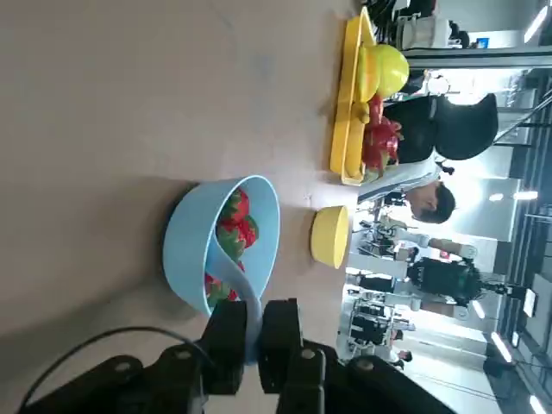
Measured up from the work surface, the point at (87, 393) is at 3.7 inches.
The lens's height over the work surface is 6.5 inches.
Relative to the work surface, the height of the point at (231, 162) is 0.0 inches.
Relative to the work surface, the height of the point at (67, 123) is 0.0 inches.
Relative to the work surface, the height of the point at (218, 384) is 4.4 inches.
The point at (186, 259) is 1.2 inches above the work surface.
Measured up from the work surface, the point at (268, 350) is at 5.0 inches.
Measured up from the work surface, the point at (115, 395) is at 3.8 inches.
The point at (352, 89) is 1.2 inches above the work surface.
